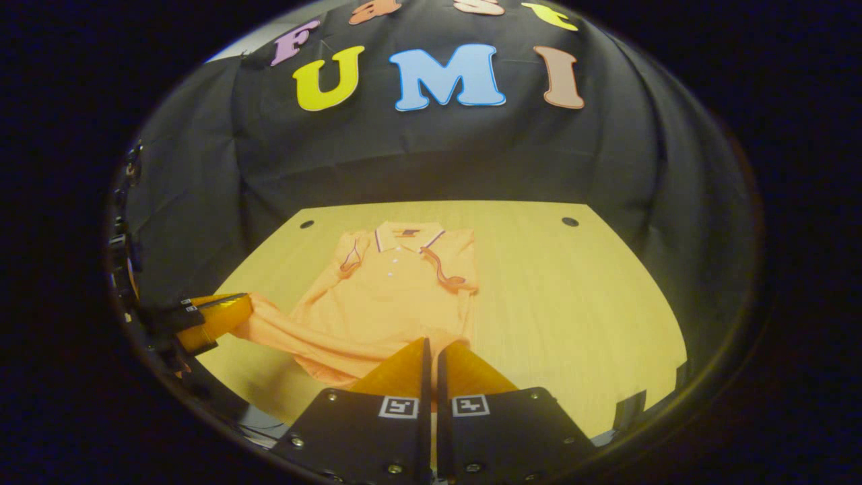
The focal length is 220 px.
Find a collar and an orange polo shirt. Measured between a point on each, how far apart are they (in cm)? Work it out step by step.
Collar: at (411, 234), depth ≈ 51.2 cm
Orange polo shirt: at (390, 294), depth ≈ 36.7 cm
Offset in the image plane ≈ 13.0 cm
Depth offset = 51.2 - 36.7 = 14.5 cm
Total distance = √(offset in the image plane² + depth offset²) = √(13.0² + 14.5²) = 19.5 cm
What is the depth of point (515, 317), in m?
0.304
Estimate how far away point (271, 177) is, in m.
0.709
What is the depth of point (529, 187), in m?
0.643
